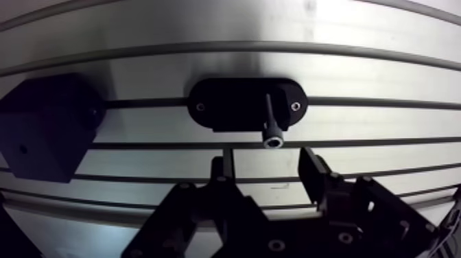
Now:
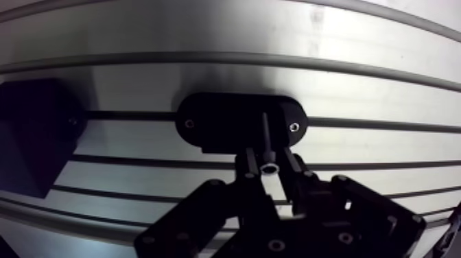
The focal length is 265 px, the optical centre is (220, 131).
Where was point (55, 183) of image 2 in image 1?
[77, 171]
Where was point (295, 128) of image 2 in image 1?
[296, 107]
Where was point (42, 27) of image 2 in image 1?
[60, 27]
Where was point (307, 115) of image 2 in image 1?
[307, 95]
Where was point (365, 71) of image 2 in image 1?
[360, 52]
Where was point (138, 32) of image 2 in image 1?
[149, 27]
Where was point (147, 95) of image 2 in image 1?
[161, 83]
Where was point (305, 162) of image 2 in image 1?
[309, 139]
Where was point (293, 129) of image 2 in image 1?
[295, 108]
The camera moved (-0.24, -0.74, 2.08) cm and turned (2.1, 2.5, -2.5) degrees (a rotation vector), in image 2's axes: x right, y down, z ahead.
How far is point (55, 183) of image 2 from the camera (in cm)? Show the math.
In image 1: (77, 171)
Lens distortion: too large to triangulate
Depth by eye ≈ 26.1 cm
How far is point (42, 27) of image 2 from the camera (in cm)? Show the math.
In image 1: (60, 27)
Lens distortion: too large to triangulate
Depth by eye ≈ 16.5 cm
